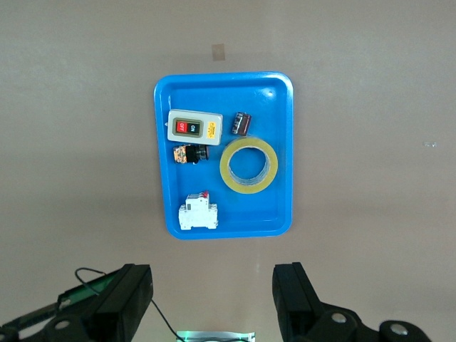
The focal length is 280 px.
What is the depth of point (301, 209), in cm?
60.6
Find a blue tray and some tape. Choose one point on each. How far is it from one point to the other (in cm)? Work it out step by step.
Blue tray: pixel (261, 94), depth ≈ 54.6 cm
Tape: pixel (243, 185), depth ≈ 54.2 cm
Difference in the image plane ≈ 18.4 cm
Depth difference = 54.6 − 54.2 = 0.4 cm
Total distance = √(difference in the image plane² + depth difference²) = √(18.4² + 0.4²) = 18.4 cm
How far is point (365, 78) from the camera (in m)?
0.54
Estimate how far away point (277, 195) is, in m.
0.60
